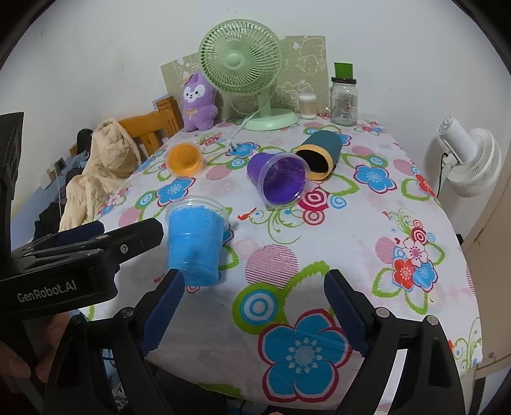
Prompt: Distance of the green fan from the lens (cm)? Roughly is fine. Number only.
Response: 32

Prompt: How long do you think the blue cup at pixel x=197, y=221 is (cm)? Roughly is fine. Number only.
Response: 10

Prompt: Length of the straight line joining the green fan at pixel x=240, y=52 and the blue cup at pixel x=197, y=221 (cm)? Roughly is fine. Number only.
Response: 40

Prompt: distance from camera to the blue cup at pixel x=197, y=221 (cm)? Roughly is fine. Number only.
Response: 19

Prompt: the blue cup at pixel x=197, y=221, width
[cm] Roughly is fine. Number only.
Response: 6

